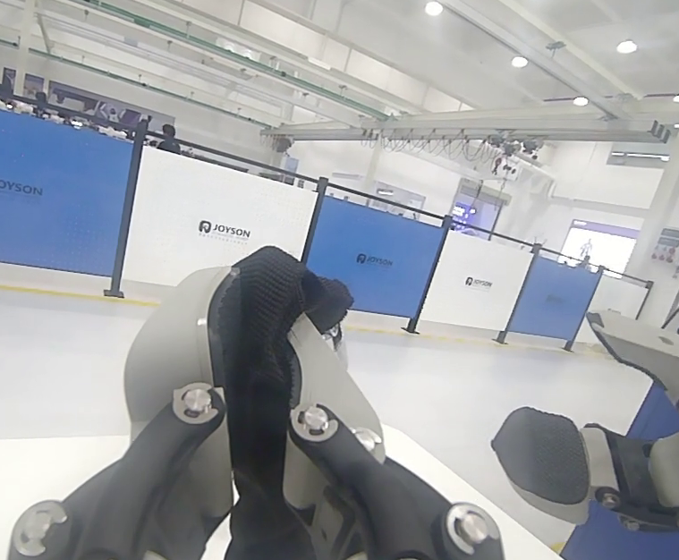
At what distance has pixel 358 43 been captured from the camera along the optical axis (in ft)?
19.505

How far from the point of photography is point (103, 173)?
102.30 inches

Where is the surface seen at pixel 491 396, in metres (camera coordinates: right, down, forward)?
(1.083, 0.840, 3.226)

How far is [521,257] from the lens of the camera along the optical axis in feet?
15.191

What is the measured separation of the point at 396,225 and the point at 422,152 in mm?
2978

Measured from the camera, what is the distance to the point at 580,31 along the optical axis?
539.0 cm

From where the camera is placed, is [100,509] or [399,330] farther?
[399,330]

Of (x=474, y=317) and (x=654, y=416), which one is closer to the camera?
(x=654, y=416)

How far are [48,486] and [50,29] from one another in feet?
22.134

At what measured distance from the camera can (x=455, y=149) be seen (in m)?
6.534

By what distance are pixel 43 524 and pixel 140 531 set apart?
0.017 m

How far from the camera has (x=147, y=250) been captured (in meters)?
2.931

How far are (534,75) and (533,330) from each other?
143.82 inches

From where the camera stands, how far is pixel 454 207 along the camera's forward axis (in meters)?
6.597

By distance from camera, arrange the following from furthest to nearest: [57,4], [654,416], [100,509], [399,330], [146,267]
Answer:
1. [57,4]
2. [399,330]
3. [146,267]
4. [654,416]
5. [100,509]

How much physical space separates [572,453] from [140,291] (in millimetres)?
3337

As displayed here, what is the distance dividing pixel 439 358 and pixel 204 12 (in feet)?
17.306

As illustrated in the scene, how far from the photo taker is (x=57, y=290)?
261.1 centimetres

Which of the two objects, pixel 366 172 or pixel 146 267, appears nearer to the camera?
pixel 146 267

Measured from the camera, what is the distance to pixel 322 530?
8.8 centimetres

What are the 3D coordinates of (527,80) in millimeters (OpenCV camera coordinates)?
(2563, -2747, 6515)

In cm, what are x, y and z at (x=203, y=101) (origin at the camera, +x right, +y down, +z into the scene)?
(-192.5, -256.1, 603.0)

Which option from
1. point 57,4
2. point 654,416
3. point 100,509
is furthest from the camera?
point 57,4
